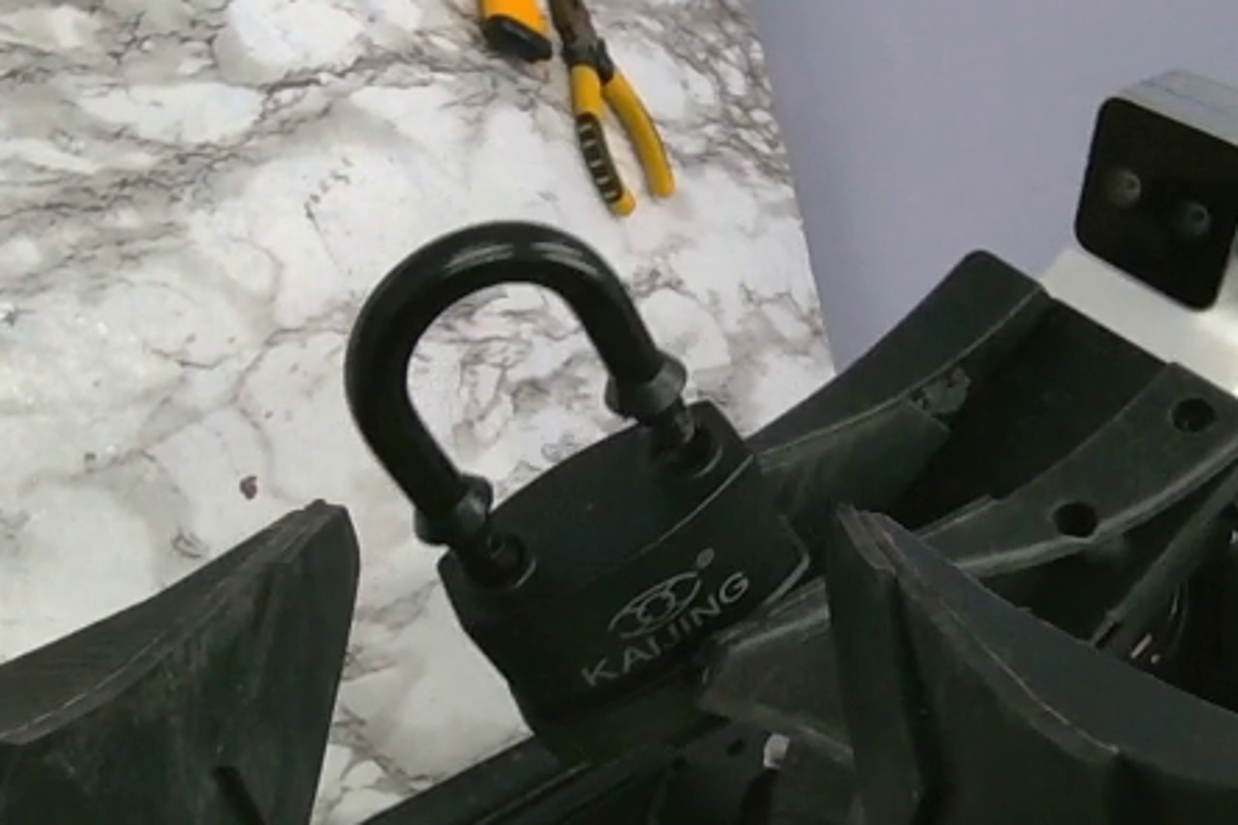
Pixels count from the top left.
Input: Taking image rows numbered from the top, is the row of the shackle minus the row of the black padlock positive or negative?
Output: negative
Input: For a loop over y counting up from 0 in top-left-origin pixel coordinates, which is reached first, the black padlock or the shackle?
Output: the shackle
